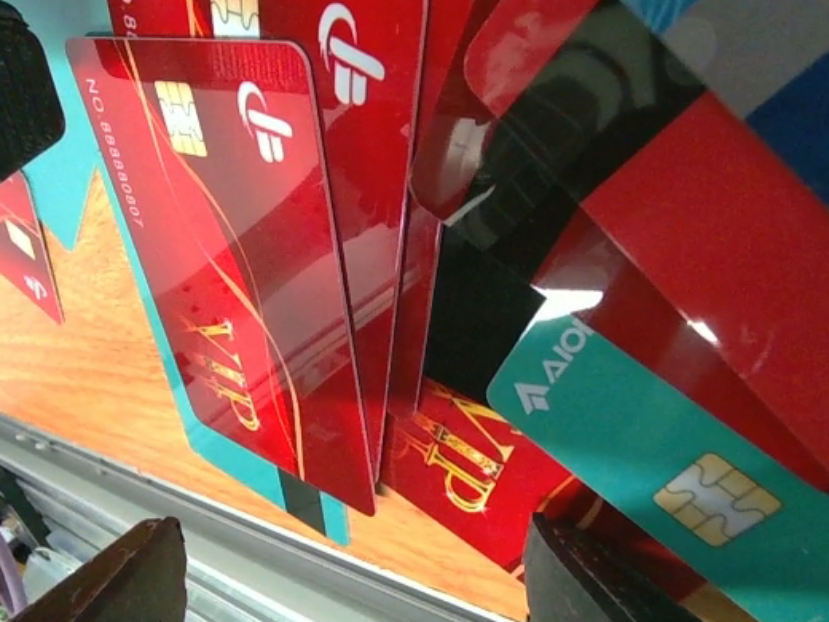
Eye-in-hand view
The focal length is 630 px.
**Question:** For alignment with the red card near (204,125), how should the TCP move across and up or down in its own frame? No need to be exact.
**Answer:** left 2 cm, up 6 cm

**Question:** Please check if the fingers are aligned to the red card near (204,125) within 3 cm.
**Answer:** no

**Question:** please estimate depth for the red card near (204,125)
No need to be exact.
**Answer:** ~9 cm

